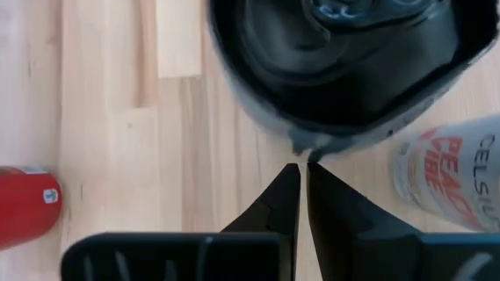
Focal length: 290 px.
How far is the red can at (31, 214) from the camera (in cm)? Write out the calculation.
Real size ~ 5.8 cm
Opposite edges: (31, 167), (31, 240)
Size in pixels = 240 - 167 = 73 px
Distance = focal length * real size / size in pixels = 290 * 5.8 / 73 = 23.0 cm
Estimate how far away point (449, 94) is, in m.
0.21
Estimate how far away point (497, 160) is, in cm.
9.7
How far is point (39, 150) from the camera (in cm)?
26.0
